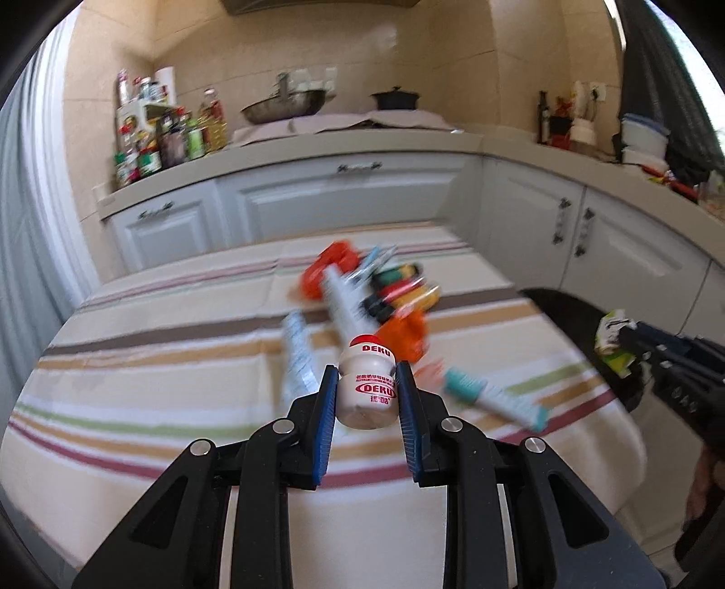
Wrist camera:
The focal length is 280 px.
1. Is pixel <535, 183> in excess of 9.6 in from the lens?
Yep
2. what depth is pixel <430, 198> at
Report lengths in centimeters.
79.7 cm
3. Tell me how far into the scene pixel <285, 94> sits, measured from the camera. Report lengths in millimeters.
619 mm
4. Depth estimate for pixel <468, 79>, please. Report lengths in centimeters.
78.2 cm
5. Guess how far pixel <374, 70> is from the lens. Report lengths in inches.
36.6 in
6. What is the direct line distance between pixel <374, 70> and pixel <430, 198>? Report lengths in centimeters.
77.1 cm
